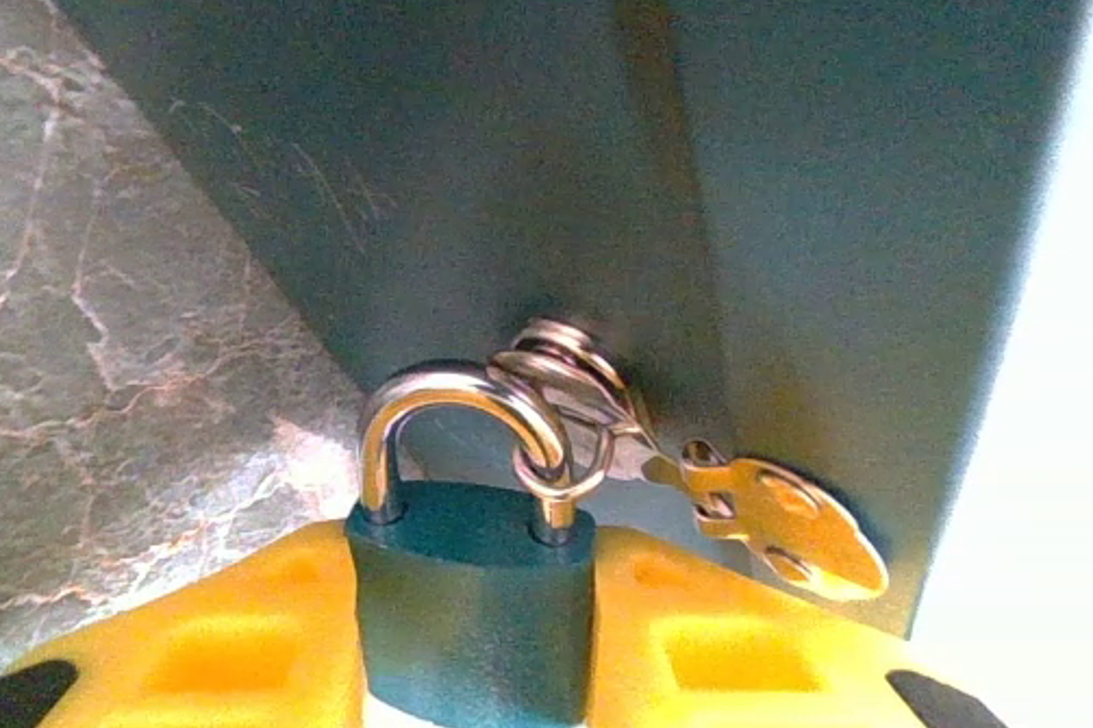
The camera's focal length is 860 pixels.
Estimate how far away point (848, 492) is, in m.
0.061
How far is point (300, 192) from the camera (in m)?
0.082
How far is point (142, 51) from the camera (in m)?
0.074
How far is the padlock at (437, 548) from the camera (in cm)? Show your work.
Actual size ≈ 2.4 cm
Opposite edges: (350, 547), (591, 552)
Apparent size = √((591 - 350)² + (552 - 547)²) = 241 px
Distance from the camera = focal length × actual size / apparent size = 860 × 2.4 / 241 = 8.6 cm
